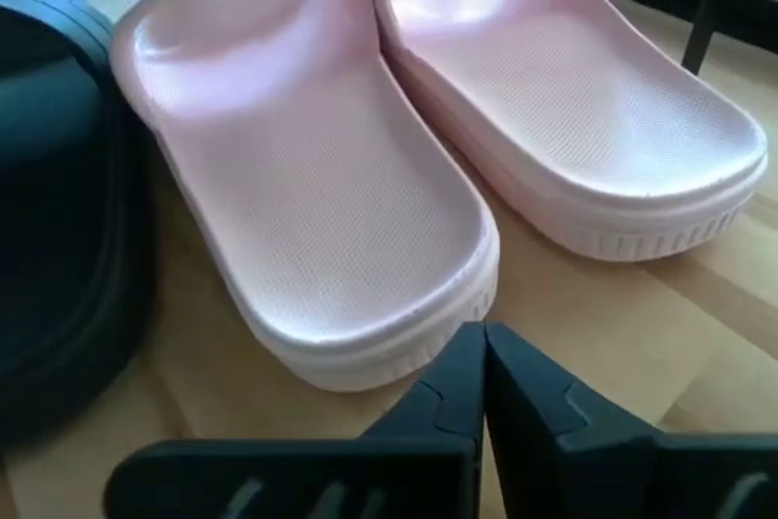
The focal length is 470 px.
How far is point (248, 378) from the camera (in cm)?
14.0
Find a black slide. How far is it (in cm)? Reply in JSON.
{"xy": [64, 268], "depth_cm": 14.3}
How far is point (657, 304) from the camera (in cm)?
14.4
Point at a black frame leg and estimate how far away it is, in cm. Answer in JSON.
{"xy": [698, 56], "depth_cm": 21.0}
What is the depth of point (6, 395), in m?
0.121
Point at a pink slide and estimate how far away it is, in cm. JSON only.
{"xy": [345, 221], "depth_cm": 14.1}
